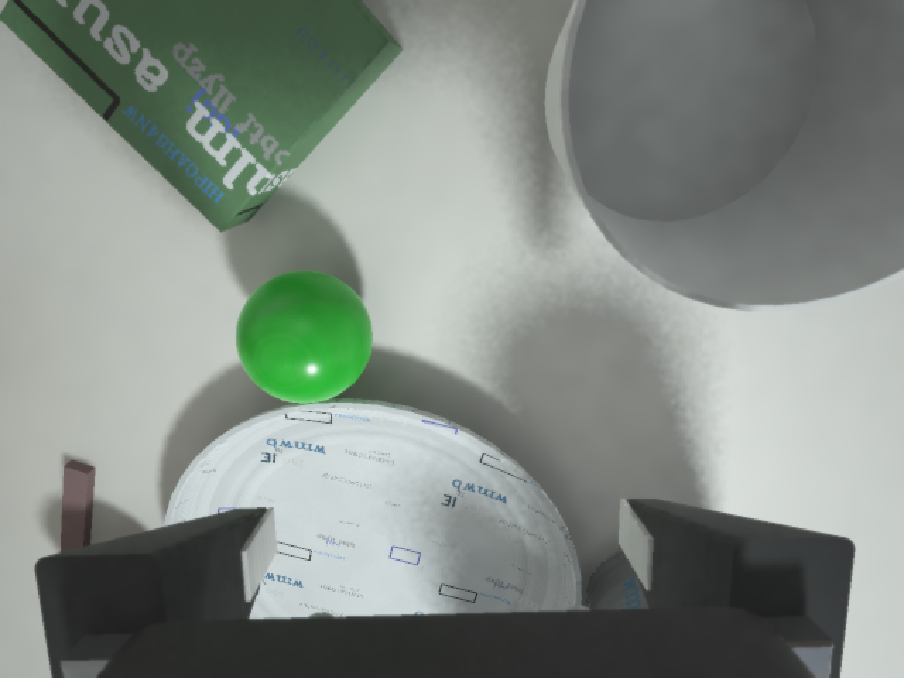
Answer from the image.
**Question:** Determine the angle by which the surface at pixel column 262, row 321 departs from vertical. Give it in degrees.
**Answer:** 52

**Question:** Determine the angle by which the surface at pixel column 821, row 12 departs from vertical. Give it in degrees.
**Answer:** 2

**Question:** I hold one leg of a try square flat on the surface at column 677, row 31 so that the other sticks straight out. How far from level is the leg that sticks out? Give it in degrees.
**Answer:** 90

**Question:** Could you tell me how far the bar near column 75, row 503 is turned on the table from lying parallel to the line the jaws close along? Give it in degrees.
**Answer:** 72

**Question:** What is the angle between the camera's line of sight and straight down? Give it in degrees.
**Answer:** 23

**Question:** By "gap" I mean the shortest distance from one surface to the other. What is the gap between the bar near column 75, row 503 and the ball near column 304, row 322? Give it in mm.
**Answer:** 103

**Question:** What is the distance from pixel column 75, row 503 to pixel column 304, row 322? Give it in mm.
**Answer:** 153

